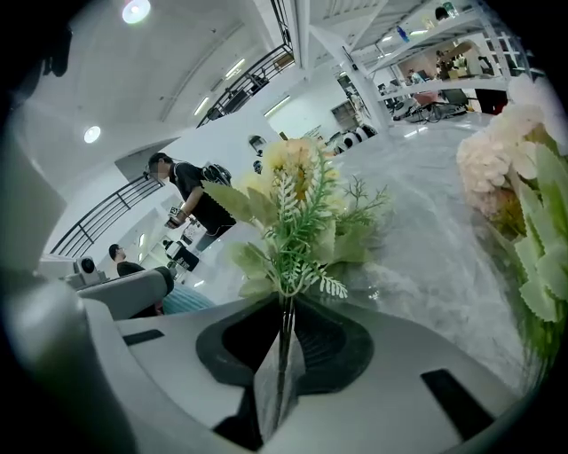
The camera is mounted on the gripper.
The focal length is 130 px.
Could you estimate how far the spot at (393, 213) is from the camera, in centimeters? approximately 13.0 cm
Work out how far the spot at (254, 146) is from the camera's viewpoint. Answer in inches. approximately 113.8 in
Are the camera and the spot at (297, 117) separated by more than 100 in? yep
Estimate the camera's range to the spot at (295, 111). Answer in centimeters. approximately 403.7 cm
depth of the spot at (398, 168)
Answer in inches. approximately 6.7 in
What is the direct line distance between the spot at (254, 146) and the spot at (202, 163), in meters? approximately 1.491 m
